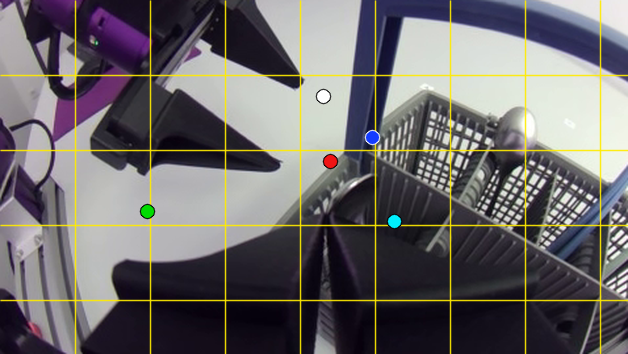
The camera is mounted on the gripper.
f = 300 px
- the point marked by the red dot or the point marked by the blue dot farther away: The point marked by the red dot.
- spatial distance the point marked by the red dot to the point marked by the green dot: 21 centimetres.
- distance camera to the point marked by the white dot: 39 centimetres.
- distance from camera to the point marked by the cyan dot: 17 centimetres.
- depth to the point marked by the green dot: 29 centimetres.
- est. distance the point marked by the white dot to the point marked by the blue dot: 26 centimetres.
